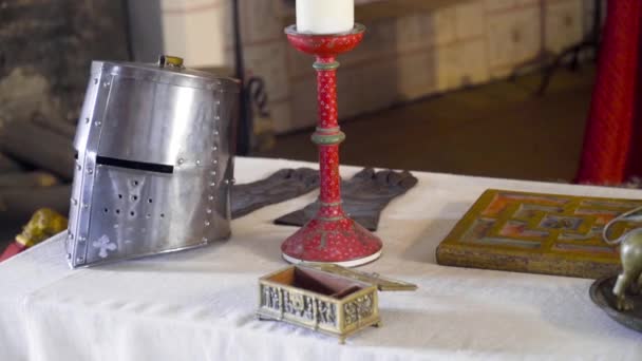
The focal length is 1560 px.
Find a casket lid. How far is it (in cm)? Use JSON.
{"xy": [361, 277], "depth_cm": 212.5}
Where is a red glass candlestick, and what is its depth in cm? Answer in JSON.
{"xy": [327, 138], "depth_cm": 231.8}
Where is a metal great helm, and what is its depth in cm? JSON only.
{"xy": [150, 162], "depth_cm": 233.8}
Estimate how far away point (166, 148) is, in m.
2.341
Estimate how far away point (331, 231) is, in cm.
233.1
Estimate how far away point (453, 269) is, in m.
2.298
